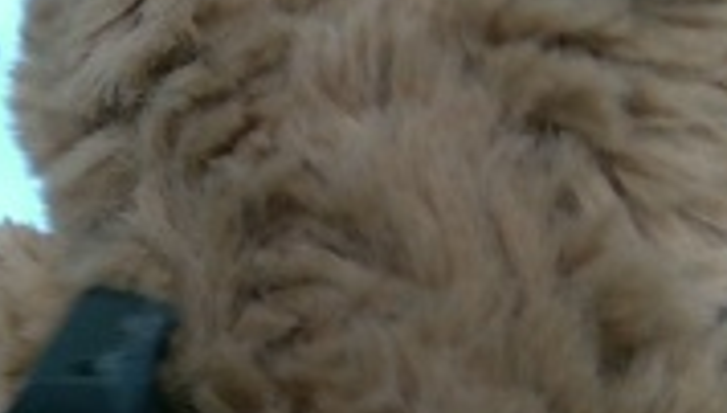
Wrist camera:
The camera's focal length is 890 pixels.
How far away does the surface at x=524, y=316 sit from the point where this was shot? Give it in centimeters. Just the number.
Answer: 8.1
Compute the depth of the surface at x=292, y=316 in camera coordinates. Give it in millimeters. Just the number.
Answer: 83
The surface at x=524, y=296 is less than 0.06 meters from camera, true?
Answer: No.
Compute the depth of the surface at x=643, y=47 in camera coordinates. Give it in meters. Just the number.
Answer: 0.087
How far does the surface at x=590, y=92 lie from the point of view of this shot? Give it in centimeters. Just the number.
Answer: 8.5
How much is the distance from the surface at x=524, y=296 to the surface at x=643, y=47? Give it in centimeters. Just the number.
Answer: 2.7
